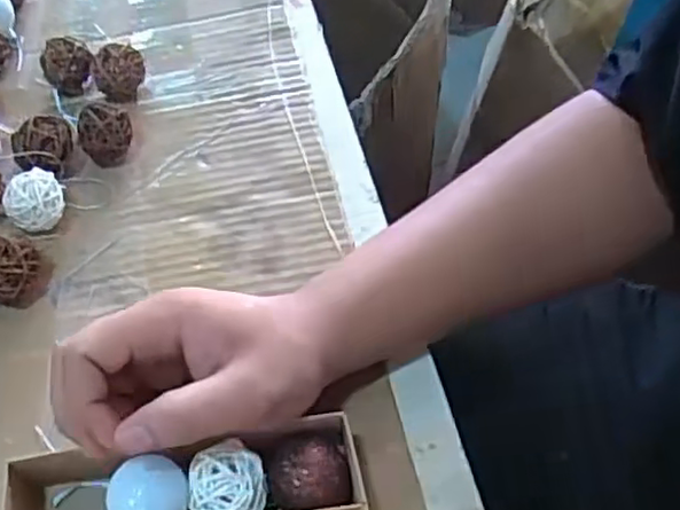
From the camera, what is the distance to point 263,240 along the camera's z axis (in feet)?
1.463

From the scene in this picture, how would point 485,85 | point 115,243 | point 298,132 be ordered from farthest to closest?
point 485,85, point 298,132, point 115,243

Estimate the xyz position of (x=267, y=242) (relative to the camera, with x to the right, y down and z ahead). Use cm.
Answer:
(-4.5, -0.8, 44.5)

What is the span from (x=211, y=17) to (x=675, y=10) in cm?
31.2

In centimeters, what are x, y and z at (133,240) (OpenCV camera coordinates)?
(-13.0, -0.9, 44.4)

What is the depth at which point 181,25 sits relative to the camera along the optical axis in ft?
1.794

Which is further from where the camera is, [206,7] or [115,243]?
[206,7]

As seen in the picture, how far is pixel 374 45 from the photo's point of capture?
1058 millimetres

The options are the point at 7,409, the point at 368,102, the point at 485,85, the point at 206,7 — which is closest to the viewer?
the point at 7,409

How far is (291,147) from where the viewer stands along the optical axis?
48.6 centimetres

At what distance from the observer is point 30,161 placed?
1.446 feet

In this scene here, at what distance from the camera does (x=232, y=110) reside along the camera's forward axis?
504 millimetres

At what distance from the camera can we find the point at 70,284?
0.425 m

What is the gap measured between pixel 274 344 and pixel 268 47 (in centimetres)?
29.1

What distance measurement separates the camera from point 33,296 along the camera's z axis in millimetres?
420

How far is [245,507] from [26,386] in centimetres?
15.4

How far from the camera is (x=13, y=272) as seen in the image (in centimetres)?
39.7

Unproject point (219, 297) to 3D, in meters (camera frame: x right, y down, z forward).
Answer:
(-0.056, 0.019, 0.332)

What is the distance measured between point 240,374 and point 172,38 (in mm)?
328

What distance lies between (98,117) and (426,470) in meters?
0.289

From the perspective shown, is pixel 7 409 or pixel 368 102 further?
pixel 368 102

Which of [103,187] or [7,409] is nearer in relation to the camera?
[7,409]

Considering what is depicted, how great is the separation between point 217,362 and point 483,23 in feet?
4.089
